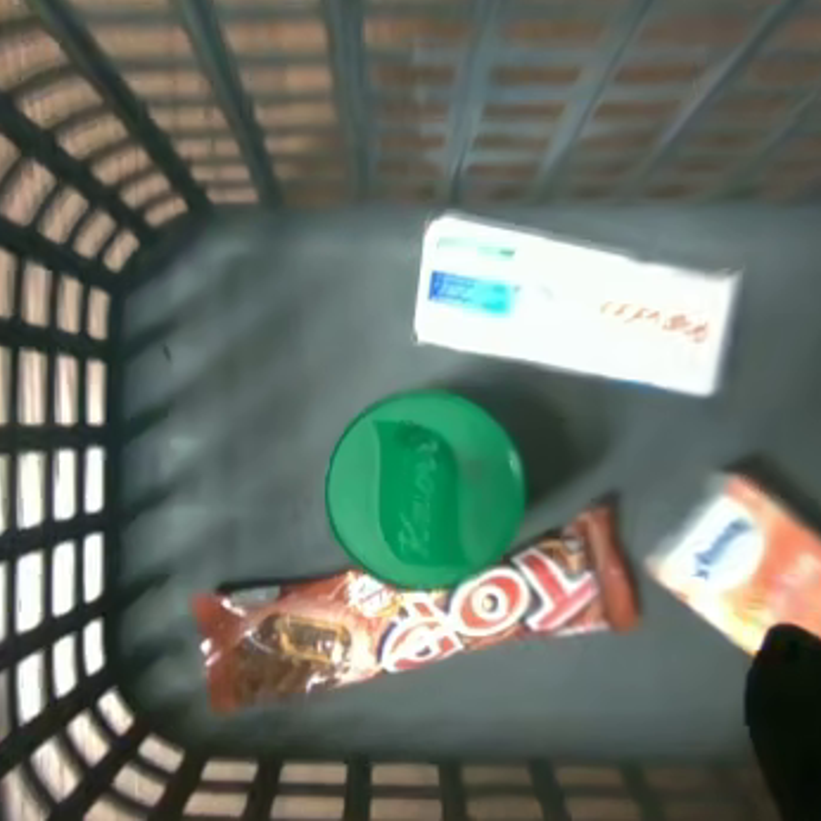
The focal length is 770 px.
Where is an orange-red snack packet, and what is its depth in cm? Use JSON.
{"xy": [751, 568], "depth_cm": 30.5}
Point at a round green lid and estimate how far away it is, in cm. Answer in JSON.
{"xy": [423, 475], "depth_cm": 24.6}
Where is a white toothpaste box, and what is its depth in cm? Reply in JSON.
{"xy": [530, 297], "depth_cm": 32.4}
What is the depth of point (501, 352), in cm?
32.7
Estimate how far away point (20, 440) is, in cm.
25.9
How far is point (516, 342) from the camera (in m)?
0.33
